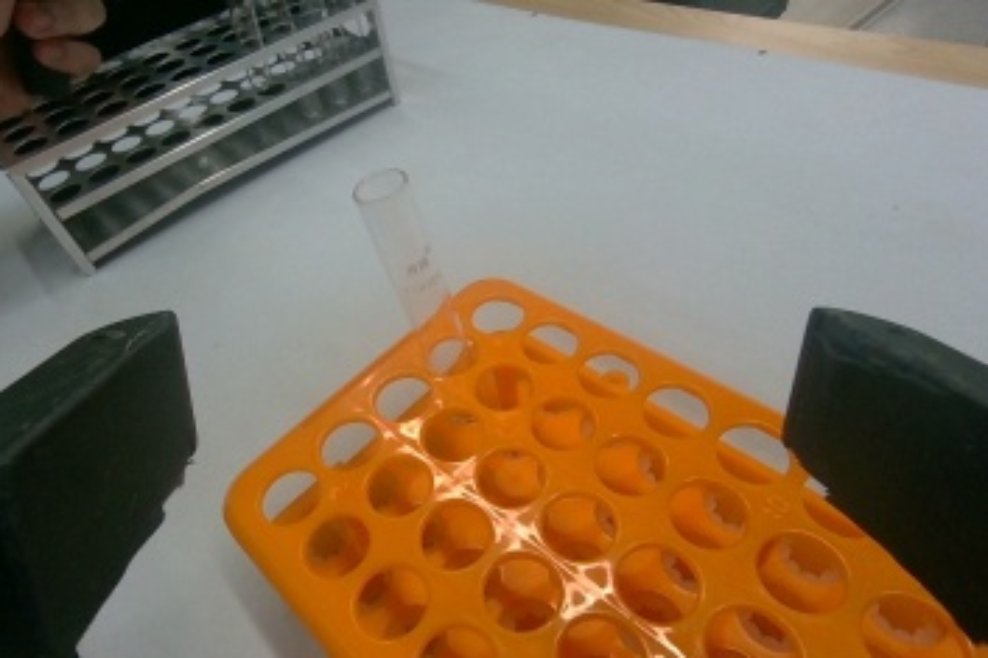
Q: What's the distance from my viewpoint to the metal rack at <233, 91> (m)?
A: 0.387 meters from the camera.
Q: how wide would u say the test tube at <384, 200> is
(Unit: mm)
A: I'd estimate 12 millimeters.
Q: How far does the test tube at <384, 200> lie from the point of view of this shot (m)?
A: Maybe 0.151 meters.
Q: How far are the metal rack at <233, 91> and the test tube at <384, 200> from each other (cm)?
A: roughly 29.1 centimeters
